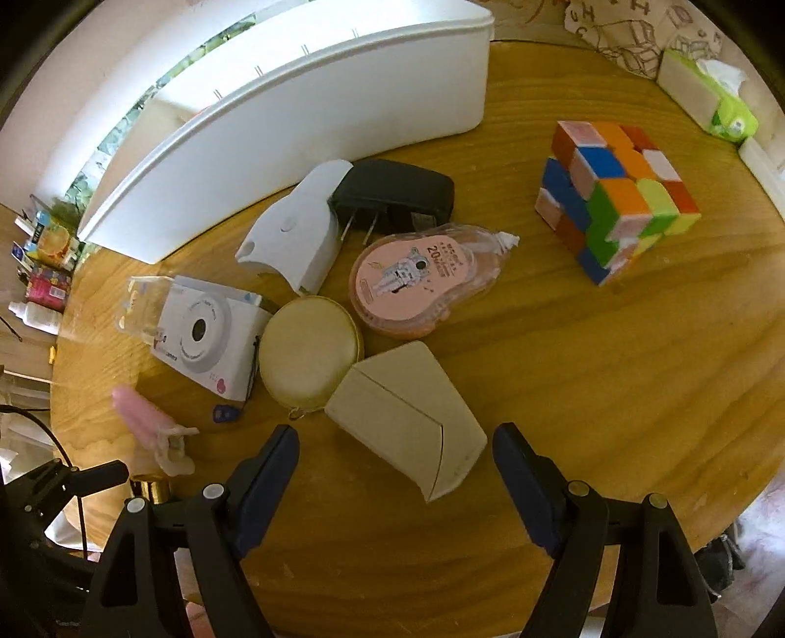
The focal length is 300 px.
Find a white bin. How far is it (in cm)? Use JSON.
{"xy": [314, 117], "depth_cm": 12.3}
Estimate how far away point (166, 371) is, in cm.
17.1
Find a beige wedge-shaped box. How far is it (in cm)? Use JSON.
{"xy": [406, 417], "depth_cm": 11.1}
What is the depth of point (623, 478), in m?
0.105
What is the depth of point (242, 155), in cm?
13.2
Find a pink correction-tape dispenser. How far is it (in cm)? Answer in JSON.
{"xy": [417, 279], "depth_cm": 12.5}
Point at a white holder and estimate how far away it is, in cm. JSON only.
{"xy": [299, 230], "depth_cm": 14.3}
